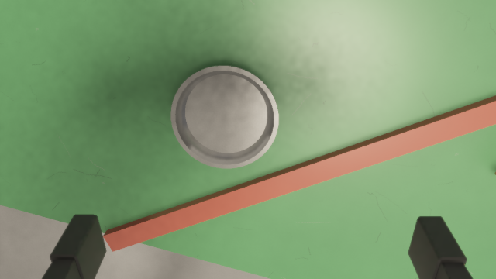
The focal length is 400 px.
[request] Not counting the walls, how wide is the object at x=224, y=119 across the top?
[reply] 6.0 centimeters
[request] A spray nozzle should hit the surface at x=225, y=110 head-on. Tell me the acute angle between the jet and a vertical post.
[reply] 0°
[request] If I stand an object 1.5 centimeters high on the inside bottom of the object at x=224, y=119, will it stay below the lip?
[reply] No
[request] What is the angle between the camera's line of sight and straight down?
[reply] 22°
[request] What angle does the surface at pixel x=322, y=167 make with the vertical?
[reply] 90°
